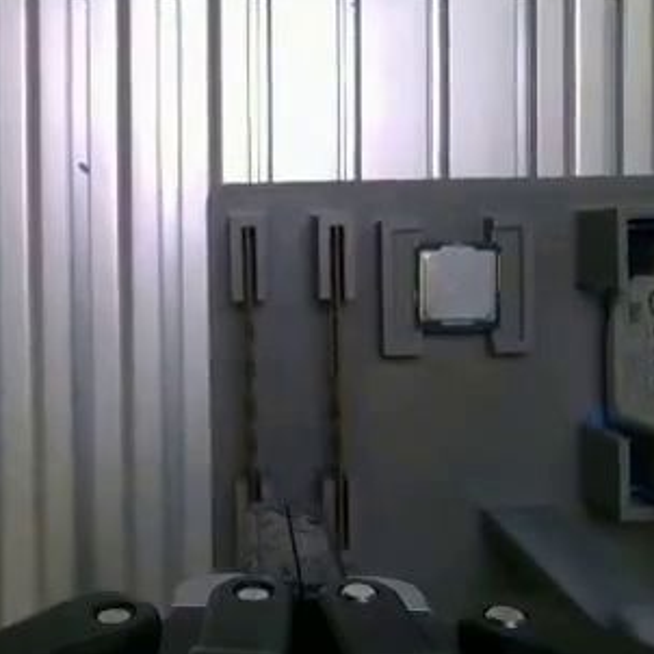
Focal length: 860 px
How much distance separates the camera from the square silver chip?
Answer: 35.9 centimeters
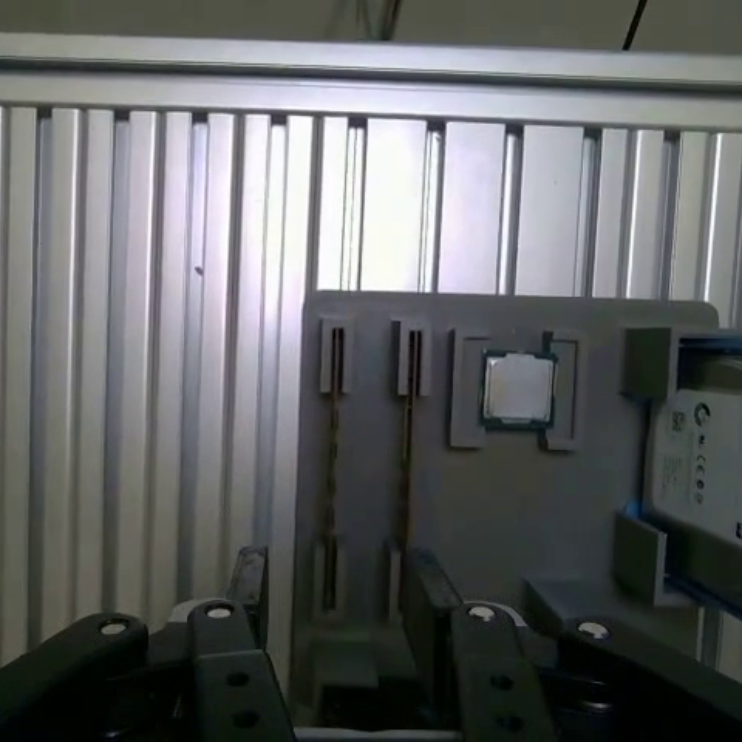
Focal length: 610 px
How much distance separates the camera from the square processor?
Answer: 28.8 centimeters
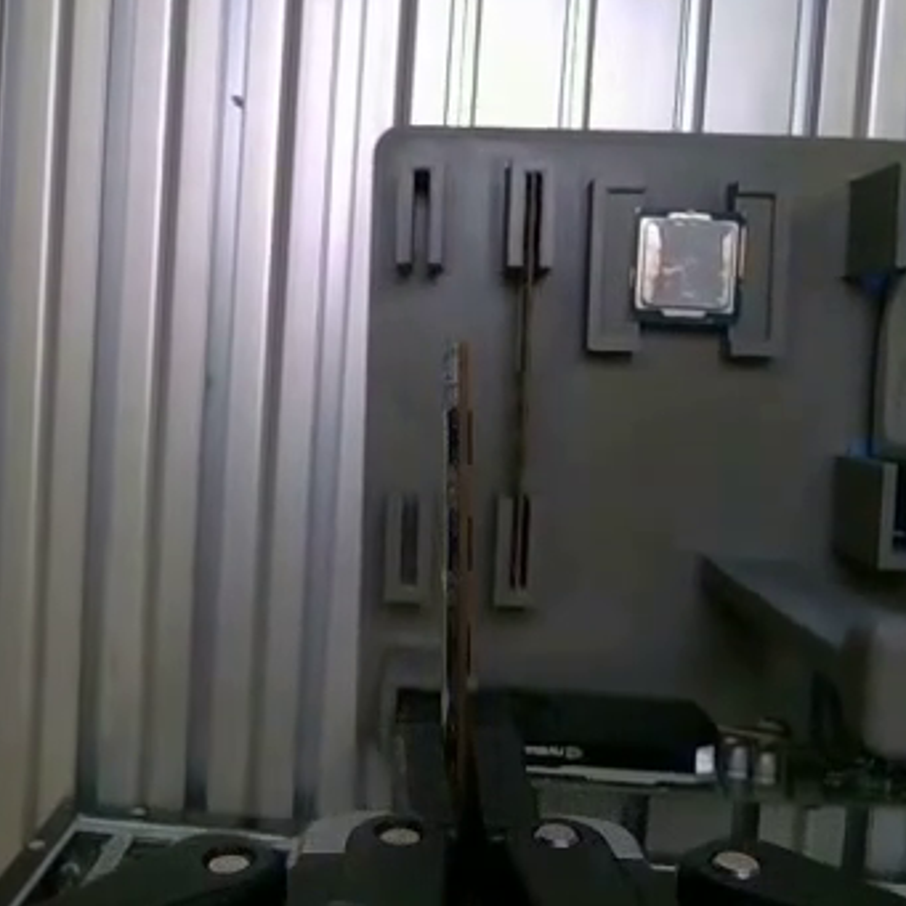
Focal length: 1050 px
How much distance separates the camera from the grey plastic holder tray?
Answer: 35.7 centimeters
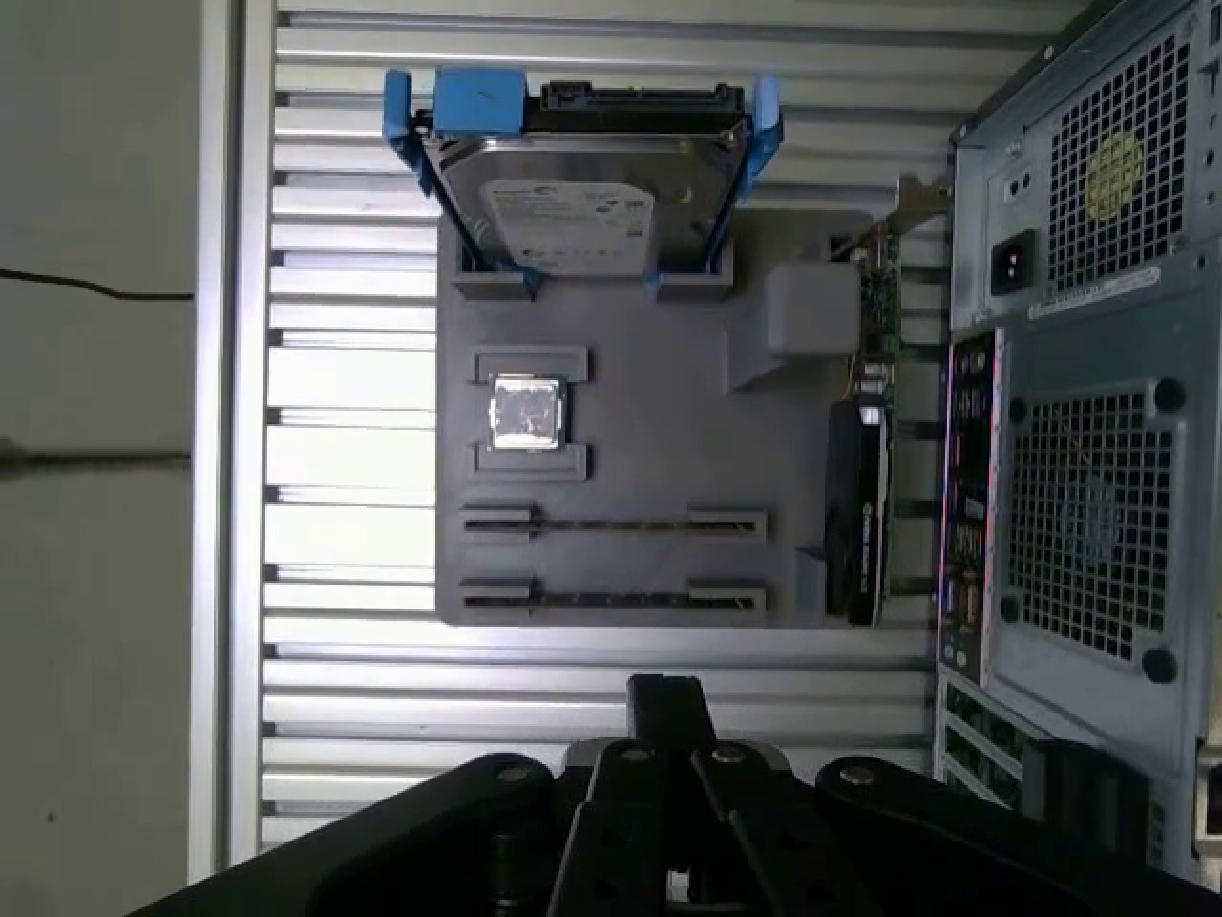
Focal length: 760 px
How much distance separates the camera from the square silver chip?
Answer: 35.9 centimeters
